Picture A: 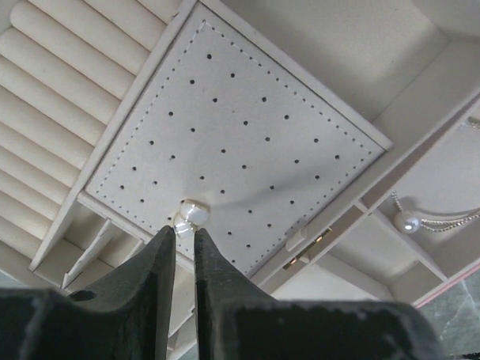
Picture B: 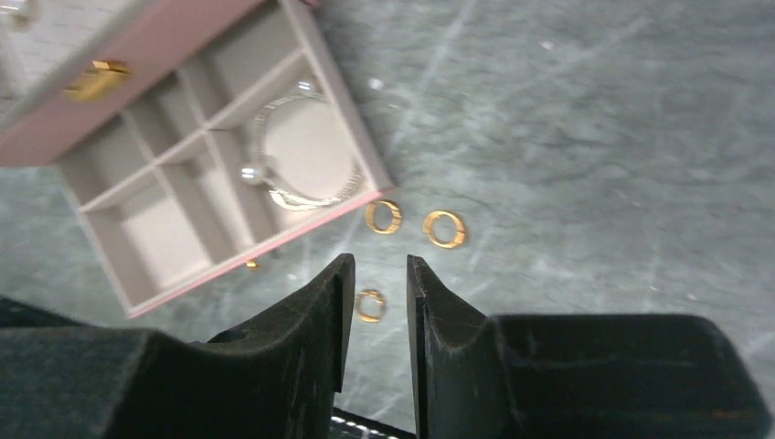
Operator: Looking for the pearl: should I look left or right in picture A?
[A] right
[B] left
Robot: A
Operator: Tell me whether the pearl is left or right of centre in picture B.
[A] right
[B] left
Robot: B
